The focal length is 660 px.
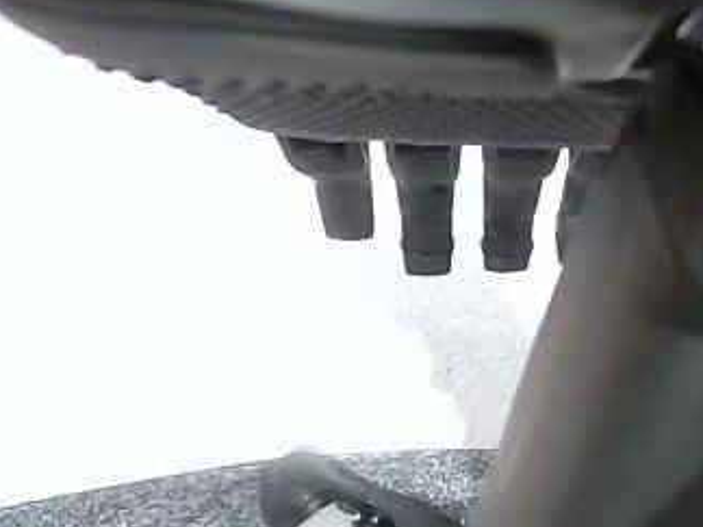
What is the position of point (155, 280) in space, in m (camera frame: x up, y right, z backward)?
(-0.014, -0.143, -0.524)

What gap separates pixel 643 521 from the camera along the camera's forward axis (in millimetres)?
56

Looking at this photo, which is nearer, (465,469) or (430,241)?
(430,241)

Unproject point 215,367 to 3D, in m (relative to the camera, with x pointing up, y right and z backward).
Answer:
(-0.079, -0.099, -0.514)

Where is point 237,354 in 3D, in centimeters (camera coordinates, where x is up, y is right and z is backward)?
(-6.9, -8.3, -51.3)

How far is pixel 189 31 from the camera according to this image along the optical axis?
0.066 metres

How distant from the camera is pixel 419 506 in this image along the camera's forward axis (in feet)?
1.579

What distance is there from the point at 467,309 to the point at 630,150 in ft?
1.488

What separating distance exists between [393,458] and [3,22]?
43.9 centimetres

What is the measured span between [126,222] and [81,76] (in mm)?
115

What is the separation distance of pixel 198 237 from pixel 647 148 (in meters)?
0.490

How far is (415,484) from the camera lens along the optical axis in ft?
1.605

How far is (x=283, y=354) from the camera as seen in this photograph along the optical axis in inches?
20.09

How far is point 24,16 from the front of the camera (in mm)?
71

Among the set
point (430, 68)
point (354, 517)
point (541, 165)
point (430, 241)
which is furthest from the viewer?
point (354, 517)

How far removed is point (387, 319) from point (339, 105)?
1.412 ft

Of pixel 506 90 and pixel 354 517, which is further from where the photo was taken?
pixel 354 517

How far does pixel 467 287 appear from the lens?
19.98 inches

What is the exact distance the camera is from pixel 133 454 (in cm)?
50.9

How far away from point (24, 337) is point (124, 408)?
0.291 feet

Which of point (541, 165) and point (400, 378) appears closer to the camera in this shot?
point (541, 165)

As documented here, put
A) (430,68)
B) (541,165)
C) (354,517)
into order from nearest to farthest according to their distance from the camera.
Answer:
1. (430,68)
2. (541,165)
3. (354,517)

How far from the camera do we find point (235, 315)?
0.516m
